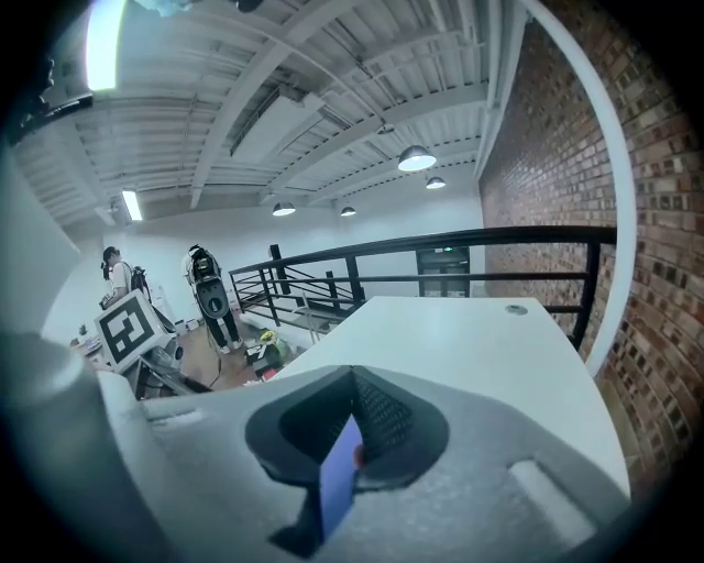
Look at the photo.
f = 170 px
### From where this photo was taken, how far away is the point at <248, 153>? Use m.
1.852 m.

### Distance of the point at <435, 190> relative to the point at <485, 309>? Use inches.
234.4 in.

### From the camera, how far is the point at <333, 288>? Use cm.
512.4 cm.

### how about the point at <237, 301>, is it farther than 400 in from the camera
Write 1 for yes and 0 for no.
0

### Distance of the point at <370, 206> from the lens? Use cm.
624.9 cm.

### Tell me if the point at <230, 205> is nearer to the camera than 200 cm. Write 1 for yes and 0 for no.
0

